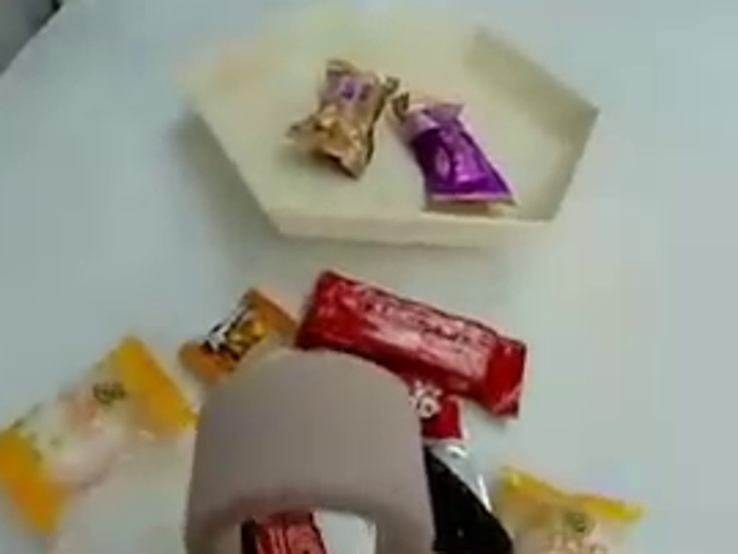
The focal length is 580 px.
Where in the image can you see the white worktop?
[733,412]

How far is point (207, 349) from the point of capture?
0.208 meters

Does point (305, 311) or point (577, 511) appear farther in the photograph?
point (305, 311)

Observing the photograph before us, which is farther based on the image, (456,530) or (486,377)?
(486,377)

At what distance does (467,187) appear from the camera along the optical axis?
0.264 metres

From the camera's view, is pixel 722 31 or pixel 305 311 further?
pixel 722 31

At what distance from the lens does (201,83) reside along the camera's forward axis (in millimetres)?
291

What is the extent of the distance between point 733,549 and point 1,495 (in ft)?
0.903

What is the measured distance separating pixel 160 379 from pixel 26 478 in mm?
58

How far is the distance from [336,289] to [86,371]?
0.102m

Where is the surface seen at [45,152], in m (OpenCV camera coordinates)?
(-0.183, -0.074, 0.291)

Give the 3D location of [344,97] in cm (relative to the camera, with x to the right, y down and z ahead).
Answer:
(-1.2, -9.5, 29.6)

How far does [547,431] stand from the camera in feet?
0.675

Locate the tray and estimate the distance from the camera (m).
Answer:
(393, 135), 0.304 m

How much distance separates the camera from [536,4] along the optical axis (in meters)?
0.492

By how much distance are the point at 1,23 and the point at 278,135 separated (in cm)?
31.6

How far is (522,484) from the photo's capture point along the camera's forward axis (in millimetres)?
187

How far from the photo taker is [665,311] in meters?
0.252

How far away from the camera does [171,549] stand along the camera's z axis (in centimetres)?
16.3
